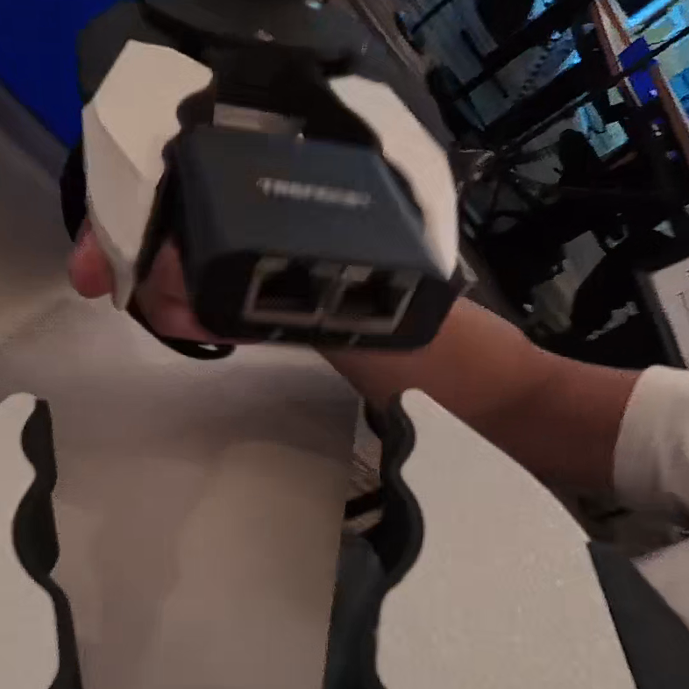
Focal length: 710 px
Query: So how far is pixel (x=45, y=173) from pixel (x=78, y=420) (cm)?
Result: 14.9 cm
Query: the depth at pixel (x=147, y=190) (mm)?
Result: 154 mm
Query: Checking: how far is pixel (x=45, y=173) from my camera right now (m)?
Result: 0.383 m
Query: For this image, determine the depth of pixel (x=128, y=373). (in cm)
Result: 36.2 cm
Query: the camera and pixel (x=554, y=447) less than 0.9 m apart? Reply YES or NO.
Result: YES
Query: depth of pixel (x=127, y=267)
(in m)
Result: 0.148 m
